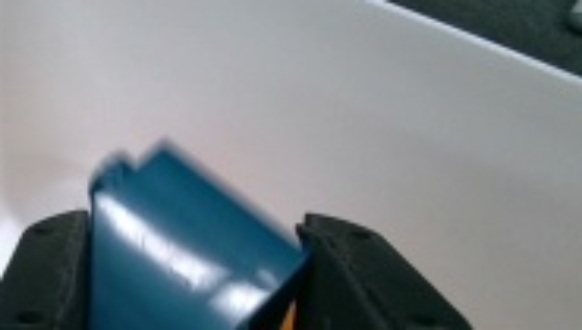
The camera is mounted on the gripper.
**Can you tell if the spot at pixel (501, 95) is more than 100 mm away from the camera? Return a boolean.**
True

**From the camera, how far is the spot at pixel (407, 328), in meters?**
About 0.075 m

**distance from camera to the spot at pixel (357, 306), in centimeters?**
About 8.4 cm

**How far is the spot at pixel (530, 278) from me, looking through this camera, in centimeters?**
About 22.1 cm

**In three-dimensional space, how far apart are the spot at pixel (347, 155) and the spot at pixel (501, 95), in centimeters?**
About 5.7 cm

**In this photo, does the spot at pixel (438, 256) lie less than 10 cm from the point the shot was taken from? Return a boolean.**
False

